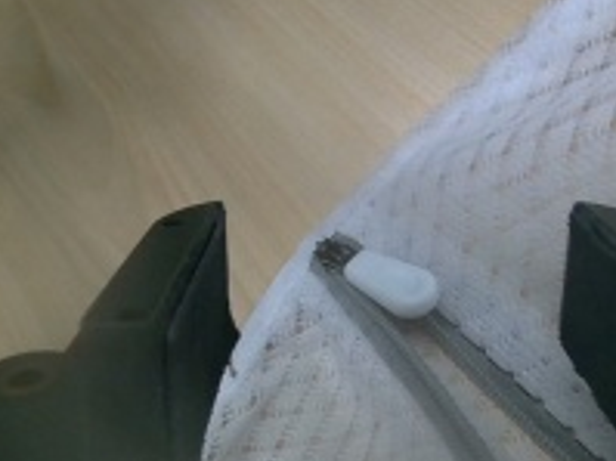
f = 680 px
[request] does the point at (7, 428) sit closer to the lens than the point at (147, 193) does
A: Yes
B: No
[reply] A
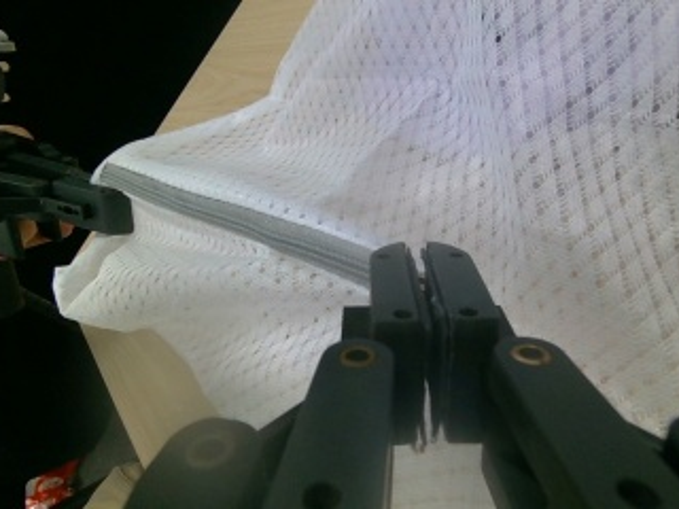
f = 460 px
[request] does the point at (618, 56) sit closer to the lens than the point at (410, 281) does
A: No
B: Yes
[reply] A
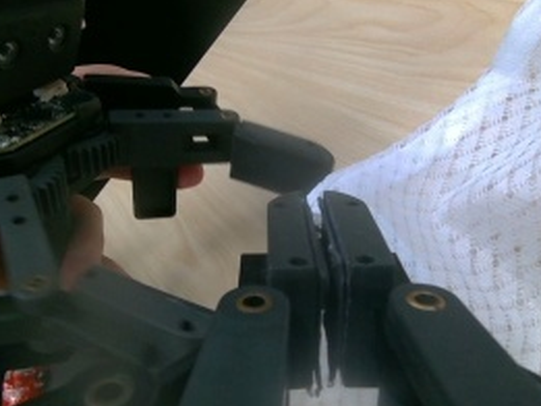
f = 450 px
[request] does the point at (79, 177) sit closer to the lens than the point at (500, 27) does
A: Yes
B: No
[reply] A
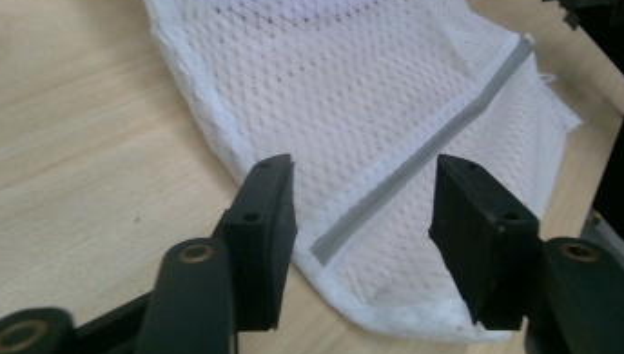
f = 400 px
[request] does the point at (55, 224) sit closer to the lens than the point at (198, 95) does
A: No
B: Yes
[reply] B
